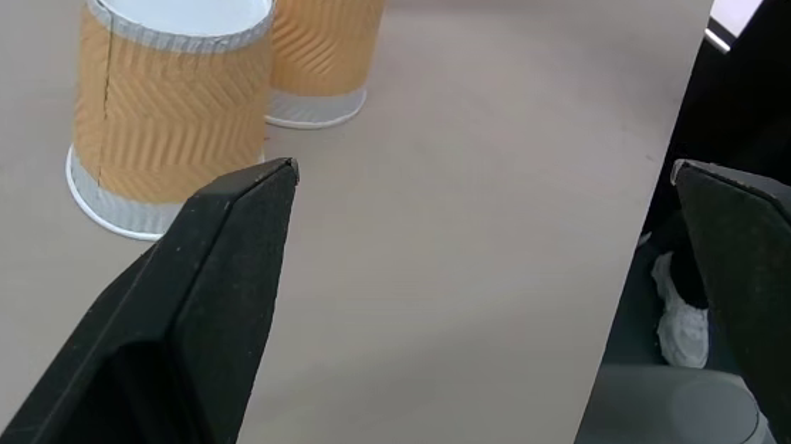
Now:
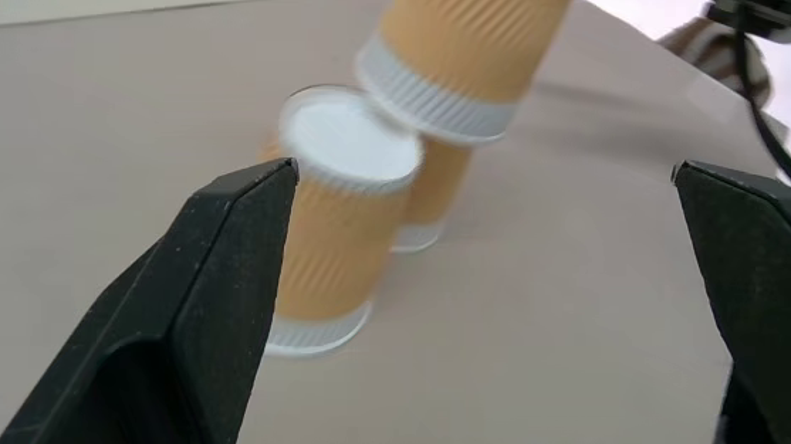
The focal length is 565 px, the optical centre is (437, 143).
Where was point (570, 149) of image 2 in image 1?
[486, 0]
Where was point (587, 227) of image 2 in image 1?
[501, 80]
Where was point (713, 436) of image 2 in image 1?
[621, 272]
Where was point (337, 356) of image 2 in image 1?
hidden
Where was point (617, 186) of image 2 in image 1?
[536, 36]
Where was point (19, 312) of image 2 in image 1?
out of view
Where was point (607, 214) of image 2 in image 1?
[523, 66]
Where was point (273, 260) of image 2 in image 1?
on the gripper
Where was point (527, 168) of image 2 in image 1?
[436, 22]
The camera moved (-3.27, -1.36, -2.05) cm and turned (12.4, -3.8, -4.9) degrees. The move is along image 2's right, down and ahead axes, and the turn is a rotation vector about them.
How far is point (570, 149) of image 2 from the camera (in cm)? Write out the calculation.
Same point in image 1: (486, 0)
Lens distortion: small
Corrected for the turn = (486, 0) rotated by (-12.4, 3.8, 4.9) degrees = (529, 131)
Disparity in x = 529 - 570 = -41 px
Pixels from centre = 529 - 437 = 92 px
Depth = (focal length · move right - pixels from centre · move ahead) / disparity = (565 · (-3.27) - 92 · (-2.05)) / (-41) = (-1847.55 - (-188.6)) / (-41) = -1658.95 / (-41) = 40.5 cm
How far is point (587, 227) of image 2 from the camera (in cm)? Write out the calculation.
Same point in image 1: (501, 80)
Lens distortion: small
Corrected for the turn = (501, 80) rotated by (-12.4, 3.8, 4.9) degrees = (539, 210)
Disparity in x = 539 - 587 = -48 px
Pixels from centre = 539 - 437 = 102 px
Depth = (focal length · move right - pixels from centre · move ahead) / disparity = (565 · (-3.27) - 102 · (-2.05)) / (-48) = (-1847.55 - (-209.1)) / (-48) = -1638.45 / (-48) = 34.1 cm
